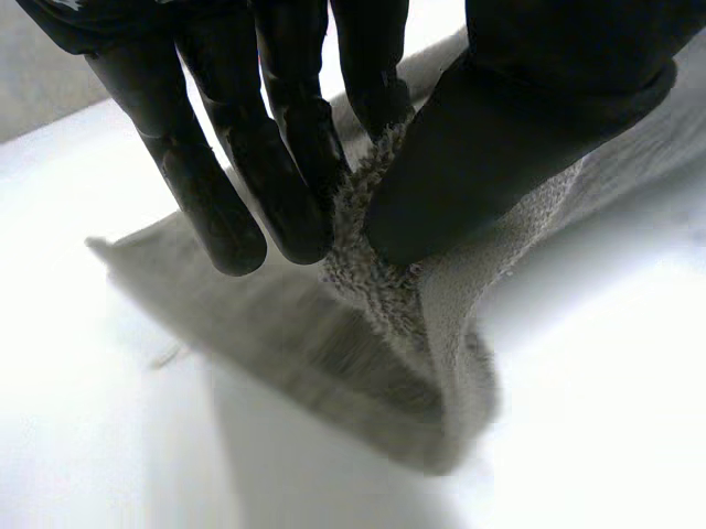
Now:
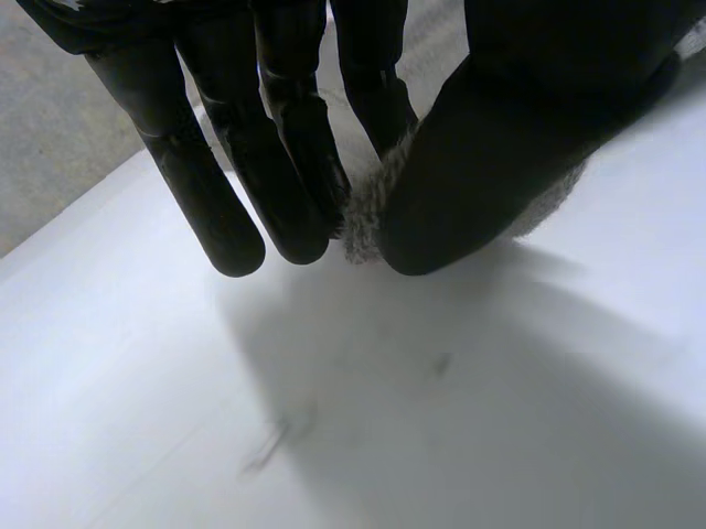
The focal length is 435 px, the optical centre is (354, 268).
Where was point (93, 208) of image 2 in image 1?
[80, 136]
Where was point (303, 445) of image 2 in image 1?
[180, 363]
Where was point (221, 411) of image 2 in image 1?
[143, 335]
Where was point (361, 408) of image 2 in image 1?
[213, 352]
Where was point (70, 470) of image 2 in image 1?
[44, 346]
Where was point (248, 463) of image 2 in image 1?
[150, 366]
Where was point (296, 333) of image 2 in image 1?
[197, 302]
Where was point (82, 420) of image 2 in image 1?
[54, 318]
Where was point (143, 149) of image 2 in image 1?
hidden
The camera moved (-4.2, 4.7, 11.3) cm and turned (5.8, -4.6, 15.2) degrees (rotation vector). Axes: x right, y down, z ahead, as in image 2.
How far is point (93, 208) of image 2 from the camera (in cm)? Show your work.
Same point in image 1: (80, 136)
Lens distortion: small
Without the rotation = (80, 136) rotated by (-5.8, 4.6, -15.2) degrees = (113, 254)
Parallax in y = 254 − 208 = 46 px
Pixels from centre = 254 − 268 = -14 px
Depth = (focal length × move down − pixels from centre × move ahead) / parallax = (435 × 4.7 − (-14) × 11.3) / 46 = (2044.5 − (-158.2)) / 46 = 2202.7 / 46 = 47.9 cm
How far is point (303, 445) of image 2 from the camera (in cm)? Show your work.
Same point in image 1: (180, 363)
Lens distortion: small
Without the rotation = (180, 363) rotated by (-5.8, 4.6, -15.2) degrees = (251, 445)
Parallax in x = 251 − 303 = -52 px
Pixels from centre = 251 − 354 = -103 px
Depth = (focal length × move right − pixels from centre × move ahead) / parallax = (435 × (-4.2) − (-103) × 11.3) / (-52) = (-1827 − (-1163.9)) / (-52) = -663.1 / (-52) = 12.8 cm
